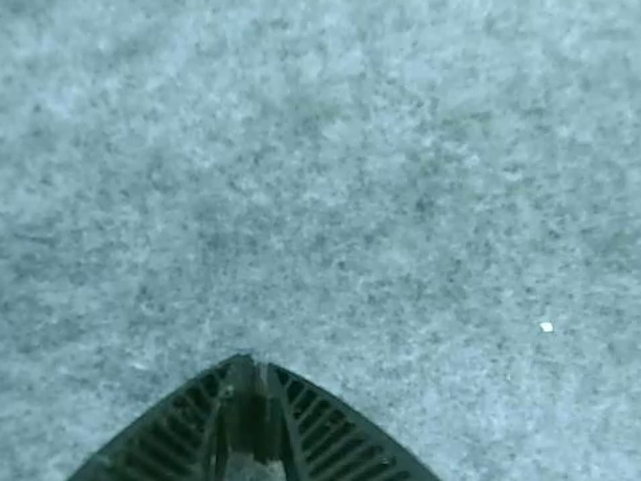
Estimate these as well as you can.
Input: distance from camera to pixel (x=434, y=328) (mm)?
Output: About 127 millimetres.
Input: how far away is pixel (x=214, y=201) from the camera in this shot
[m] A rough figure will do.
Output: About 0.13 metres.
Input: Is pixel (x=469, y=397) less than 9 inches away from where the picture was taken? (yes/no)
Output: Yes.
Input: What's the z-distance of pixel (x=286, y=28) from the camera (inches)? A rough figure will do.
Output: About 5 inches.
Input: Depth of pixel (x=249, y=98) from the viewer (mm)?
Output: About 127 millimetres.
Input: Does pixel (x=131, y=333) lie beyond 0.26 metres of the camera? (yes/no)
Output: No.
